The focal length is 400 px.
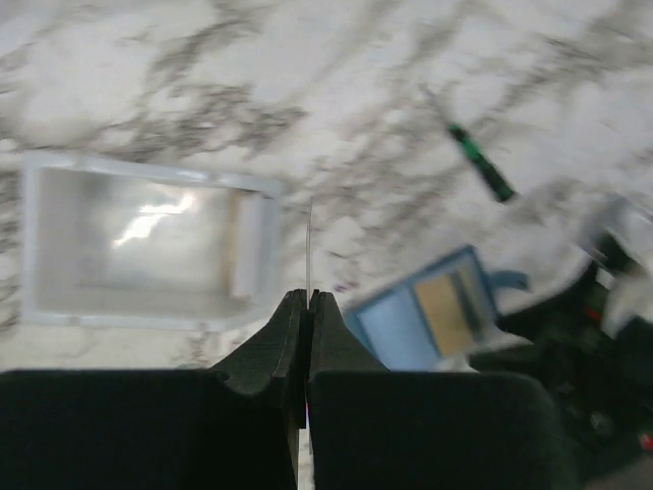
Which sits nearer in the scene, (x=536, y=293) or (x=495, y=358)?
(x=495, y=358)

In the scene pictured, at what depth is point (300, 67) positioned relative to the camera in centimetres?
36.0

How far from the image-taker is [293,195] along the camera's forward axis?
1.230 feet

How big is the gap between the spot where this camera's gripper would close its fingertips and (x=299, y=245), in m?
0.236

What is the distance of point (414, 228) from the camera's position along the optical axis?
402 mm

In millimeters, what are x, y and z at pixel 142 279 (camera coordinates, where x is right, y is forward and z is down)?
(-168, 358, 26)

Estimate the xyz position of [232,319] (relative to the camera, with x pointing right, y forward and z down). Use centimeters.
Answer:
(-8.8, 35.9, 6.2)

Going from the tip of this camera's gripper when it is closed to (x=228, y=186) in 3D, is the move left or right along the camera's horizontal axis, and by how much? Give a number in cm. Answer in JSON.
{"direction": "left", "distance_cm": 6.8}

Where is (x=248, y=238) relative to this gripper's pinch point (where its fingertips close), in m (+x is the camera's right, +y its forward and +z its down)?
(-0.058, 0.171, -0.028)

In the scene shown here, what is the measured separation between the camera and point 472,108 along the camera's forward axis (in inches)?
15.60

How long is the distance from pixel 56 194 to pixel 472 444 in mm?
368

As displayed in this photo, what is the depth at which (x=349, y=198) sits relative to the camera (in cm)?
38.5

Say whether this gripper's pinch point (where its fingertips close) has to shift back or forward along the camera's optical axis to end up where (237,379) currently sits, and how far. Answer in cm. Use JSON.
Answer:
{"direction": "back", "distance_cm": 7.8}

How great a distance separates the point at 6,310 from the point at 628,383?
48.5 cm

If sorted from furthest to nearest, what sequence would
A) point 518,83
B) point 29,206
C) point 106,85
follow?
point 518,83 > point 106,85 > point 29,206

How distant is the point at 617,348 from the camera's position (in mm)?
261

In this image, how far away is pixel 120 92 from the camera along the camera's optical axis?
1.101ft

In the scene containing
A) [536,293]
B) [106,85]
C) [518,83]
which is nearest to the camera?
[106,85]

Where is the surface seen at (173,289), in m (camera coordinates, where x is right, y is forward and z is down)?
(-0.142, 0.364, 0.036)

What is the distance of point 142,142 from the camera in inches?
13.55

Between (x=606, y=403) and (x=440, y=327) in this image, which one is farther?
(x=440, y=327)

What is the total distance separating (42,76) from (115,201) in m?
0.114

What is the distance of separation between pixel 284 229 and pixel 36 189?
19.2 cm

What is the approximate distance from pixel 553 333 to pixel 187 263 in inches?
11.86

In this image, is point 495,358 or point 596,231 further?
point 495,358

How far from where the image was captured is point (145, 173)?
0.274 metres

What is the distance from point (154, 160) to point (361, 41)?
216 mm
